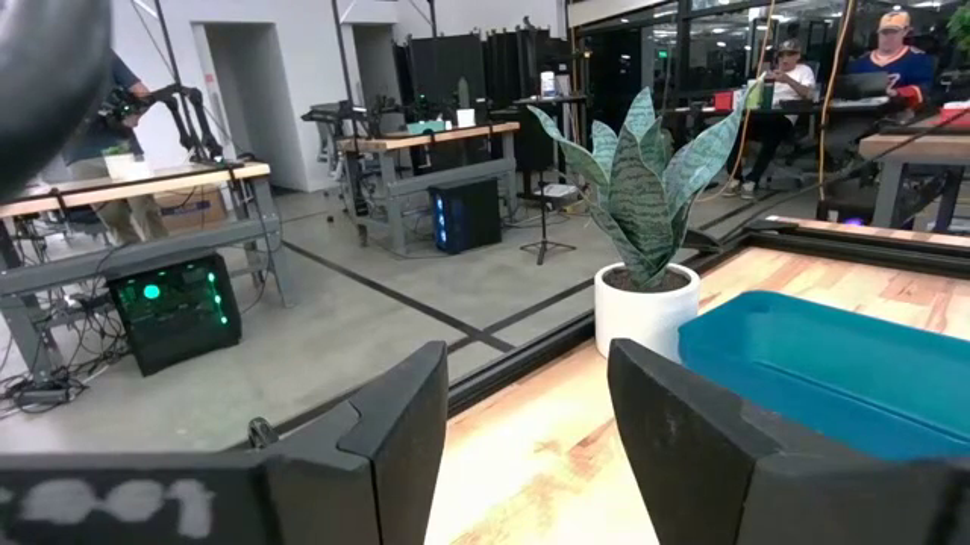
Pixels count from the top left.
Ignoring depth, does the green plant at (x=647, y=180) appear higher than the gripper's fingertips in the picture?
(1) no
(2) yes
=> 2
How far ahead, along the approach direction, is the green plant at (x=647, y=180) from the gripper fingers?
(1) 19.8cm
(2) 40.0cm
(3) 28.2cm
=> 3
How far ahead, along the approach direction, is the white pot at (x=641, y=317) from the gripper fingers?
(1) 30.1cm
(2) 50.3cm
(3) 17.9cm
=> 1
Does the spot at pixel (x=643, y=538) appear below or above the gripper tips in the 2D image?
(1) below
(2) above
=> 1
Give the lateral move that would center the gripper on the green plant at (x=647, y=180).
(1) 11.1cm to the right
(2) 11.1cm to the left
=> 1
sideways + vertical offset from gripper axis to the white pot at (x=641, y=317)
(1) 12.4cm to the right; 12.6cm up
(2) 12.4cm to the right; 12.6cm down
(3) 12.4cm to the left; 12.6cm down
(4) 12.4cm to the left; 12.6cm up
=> 2
